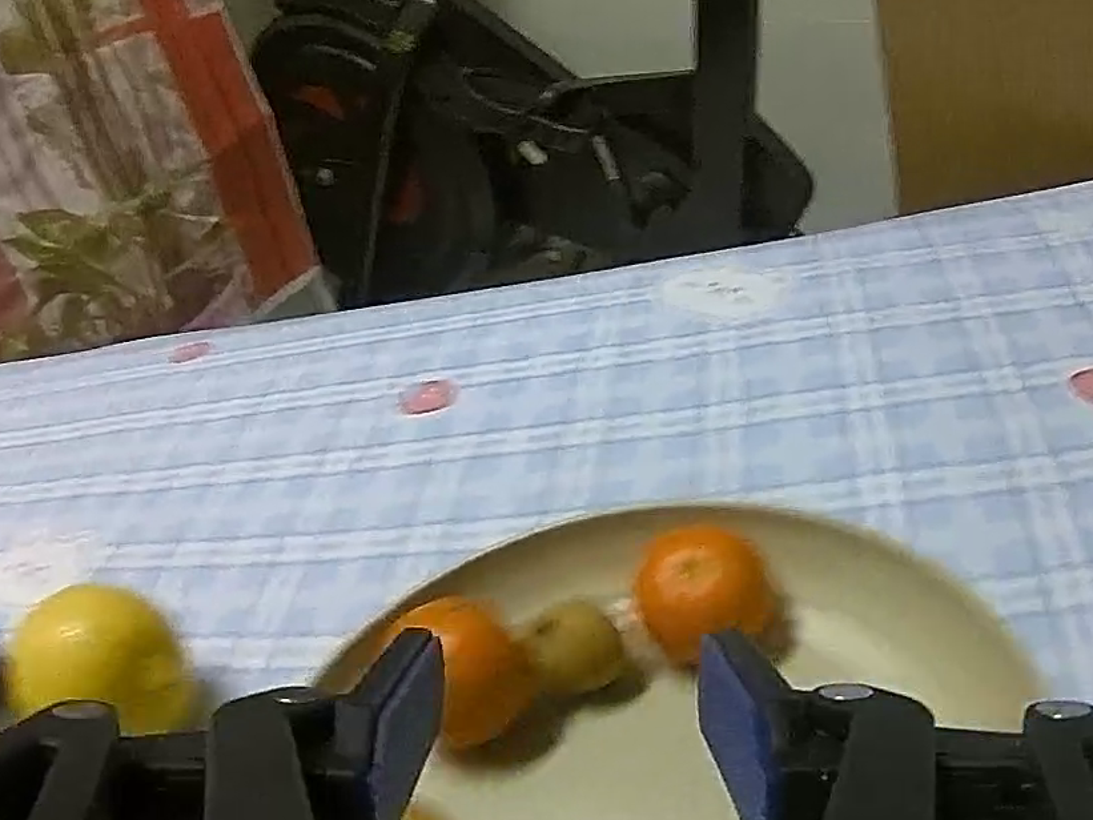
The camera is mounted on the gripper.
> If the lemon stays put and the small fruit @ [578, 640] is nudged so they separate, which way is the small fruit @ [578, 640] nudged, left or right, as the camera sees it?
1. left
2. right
2
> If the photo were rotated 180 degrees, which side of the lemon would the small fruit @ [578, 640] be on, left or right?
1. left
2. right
1
